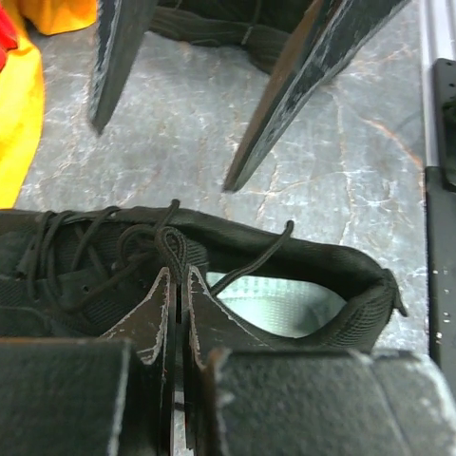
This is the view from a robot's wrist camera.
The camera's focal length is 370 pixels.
[request] For the next grasp on the shoe at (9, 273), shift left or shift right?
[reply] Left
[request] Would the shoe at (9, 273) remain out ahead of the end effector after it moves 0.062 metres forward? (yes/no)
[reply] No
